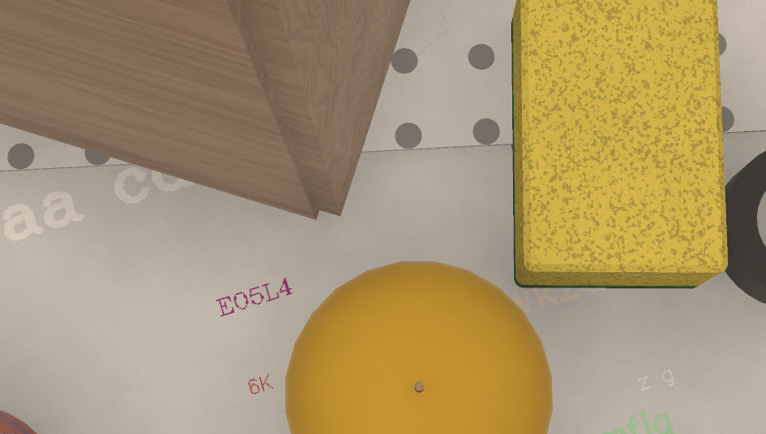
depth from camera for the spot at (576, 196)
37.8 centimeters
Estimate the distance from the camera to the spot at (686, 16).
38.8 centimeters
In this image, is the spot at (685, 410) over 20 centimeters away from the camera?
Yes
